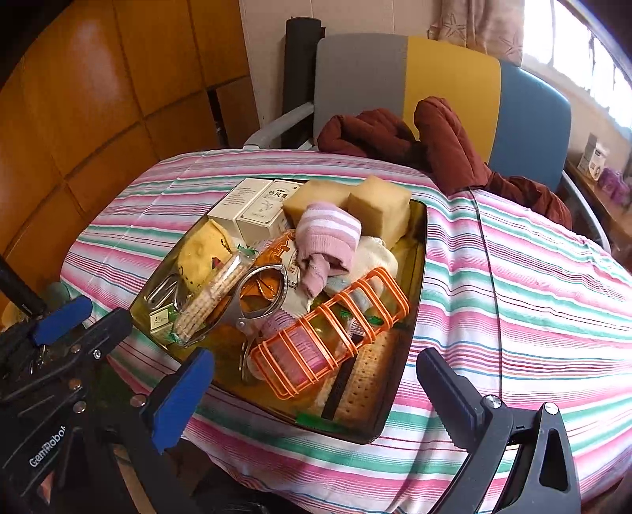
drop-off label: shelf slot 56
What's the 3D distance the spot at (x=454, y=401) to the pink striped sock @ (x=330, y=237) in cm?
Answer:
15.0
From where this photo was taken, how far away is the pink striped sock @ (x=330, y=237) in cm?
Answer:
19.3
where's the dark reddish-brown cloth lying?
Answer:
it's draped along the far edge of the table, in front of the chair with the colored backrest.
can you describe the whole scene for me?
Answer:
a round-edged table covered in a pink, green and white striped cloth holds a tray crammed with boxes, tan blocks, a striped knit item, a metal hand tool and an orange cage-like object. behind it is a chair with a grey, yellow and blue backrest, with wood paneling on the left and a bright window on the right. black robot gripper parts with blue pads reach in from the bottom corners.
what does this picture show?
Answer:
a tray piled with assorted small items sits on a table with a striped cloth, with black gripper parts in the foreground.
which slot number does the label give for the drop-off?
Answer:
slot 56
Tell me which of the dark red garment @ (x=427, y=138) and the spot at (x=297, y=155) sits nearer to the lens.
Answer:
dark red garment @ (x=427, y=138)
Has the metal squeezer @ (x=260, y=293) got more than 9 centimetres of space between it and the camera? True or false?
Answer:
True.
